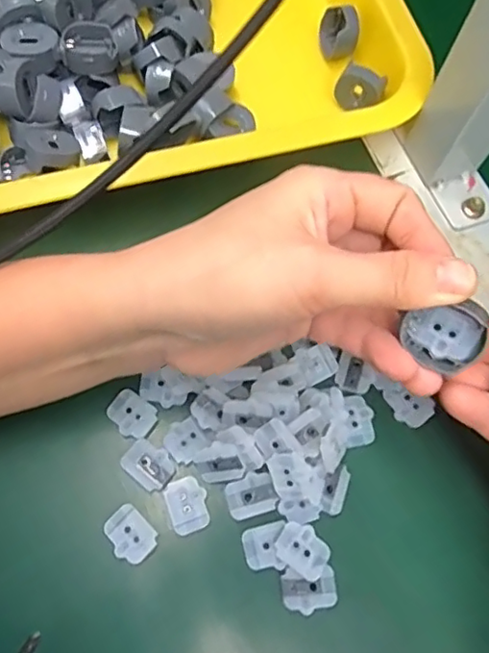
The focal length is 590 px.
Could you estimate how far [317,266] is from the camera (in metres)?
0.19

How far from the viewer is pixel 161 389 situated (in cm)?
26.7

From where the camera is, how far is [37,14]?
28.5 cm

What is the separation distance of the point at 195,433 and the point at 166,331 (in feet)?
0.25

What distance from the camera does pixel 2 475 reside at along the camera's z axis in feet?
0.87

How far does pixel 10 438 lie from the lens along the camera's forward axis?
269 millimetres

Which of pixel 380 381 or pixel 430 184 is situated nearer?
pixel 380 381

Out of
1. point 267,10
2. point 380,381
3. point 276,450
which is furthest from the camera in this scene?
point 380,381

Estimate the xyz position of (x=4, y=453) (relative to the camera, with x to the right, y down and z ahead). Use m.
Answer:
(-0.110, 0.058, 0.267)

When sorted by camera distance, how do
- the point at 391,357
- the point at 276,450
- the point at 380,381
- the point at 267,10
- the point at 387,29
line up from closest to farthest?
the point at 267,10 < the point at 391,357 < the point at 276,450 < the point at 380,381 < the point at 387,29

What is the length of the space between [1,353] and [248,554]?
5.12 inches

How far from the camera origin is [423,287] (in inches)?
7.63

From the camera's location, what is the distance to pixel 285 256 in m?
0.19

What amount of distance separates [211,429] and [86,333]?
8.3 centimetres

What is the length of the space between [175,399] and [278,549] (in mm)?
75

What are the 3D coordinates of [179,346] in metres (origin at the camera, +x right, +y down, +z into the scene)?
(-0.023, 0.007, 0.209)

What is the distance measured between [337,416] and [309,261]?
0.320 feet

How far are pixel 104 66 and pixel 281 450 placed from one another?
0.21m

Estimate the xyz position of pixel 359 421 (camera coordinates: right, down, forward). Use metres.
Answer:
(0.051, 0.042, 0.270)

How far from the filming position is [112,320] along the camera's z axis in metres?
0.20

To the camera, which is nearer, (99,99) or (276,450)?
(276,450)

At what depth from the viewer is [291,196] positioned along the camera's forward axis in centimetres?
20.3

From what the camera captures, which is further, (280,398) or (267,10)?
(280,398)
